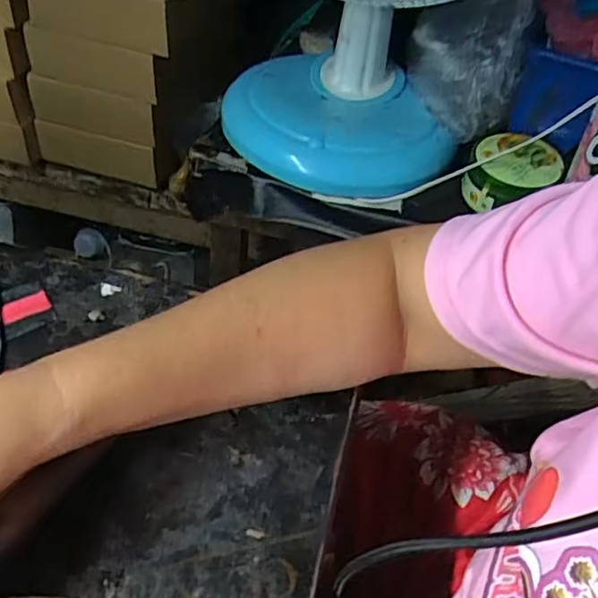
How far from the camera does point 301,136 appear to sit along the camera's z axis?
2.245 feet

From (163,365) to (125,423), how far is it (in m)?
0.032

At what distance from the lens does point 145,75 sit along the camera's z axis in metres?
0.819

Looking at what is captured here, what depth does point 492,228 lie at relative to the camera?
1.039 feet

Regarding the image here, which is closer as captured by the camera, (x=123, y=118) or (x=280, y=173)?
(x=280, y=173)

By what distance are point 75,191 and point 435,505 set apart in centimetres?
79.6

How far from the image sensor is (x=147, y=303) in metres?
0.414

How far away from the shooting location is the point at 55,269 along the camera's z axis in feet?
1.411

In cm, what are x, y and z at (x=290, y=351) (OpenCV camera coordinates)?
(-0.5, 2.8, 33.0)

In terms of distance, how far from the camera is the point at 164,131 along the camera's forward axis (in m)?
0.917

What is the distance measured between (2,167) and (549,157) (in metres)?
0.852

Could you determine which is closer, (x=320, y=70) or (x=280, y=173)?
(x=280, y=173)

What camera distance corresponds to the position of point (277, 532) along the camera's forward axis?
310 millimetres

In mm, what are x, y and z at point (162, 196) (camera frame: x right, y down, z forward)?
(-221, -166, 985)

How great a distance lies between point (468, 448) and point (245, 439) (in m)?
0.253

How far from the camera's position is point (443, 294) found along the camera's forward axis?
13.01 inches

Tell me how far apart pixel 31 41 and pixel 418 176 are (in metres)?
0.568

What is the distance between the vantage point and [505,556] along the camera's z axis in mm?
353

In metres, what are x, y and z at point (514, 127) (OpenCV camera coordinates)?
(0.247, -0.197, 0.700)

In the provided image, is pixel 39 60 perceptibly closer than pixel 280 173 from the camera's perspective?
No

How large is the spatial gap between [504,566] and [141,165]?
0.782 metres

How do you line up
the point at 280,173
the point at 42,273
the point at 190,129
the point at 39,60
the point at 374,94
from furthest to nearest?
the point at 190,129 → the point at 39,60 → the point at 374,94 → the point at 280,173 → the point at 42,273

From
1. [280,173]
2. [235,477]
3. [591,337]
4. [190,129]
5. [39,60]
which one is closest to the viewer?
[591,337]
